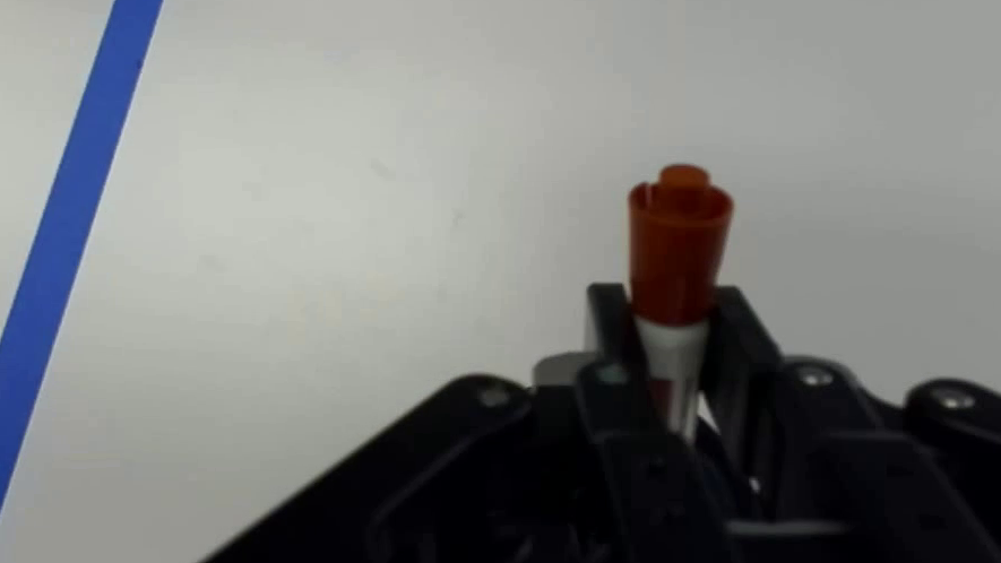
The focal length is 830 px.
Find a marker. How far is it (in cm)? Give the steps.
Pixel: (682, 207)
Opposite edges: (631, 303), (713, 303)
Apparent span = 713 - 631 = 82 px
Real span: about 1.5 cm
Distance from the camera = focal length * real span / apparent span = 830 * 1.5 / 82 = 15.2 cm
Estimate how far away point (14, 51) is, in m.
0.400
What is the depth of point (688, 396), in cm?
15.9
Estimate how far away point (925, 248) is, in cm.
35.8
